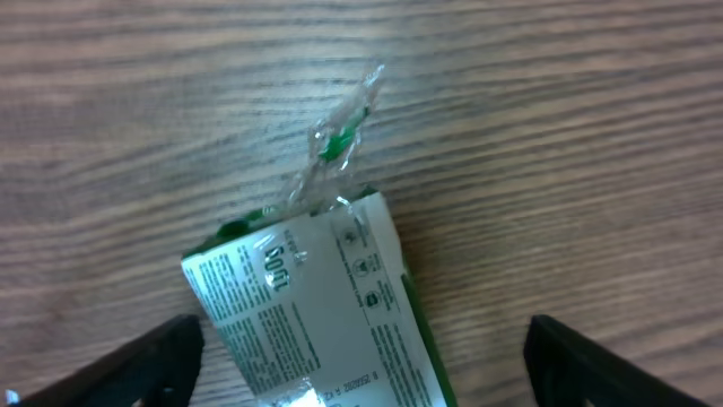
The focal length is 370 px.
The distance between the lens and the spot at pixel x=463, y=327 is 126 millimeters.
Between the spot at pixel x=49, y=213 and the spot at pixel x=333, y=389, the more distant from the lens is the spot at pixel x=49, y=213.
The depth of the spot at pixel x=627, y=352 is 131 millimeters.
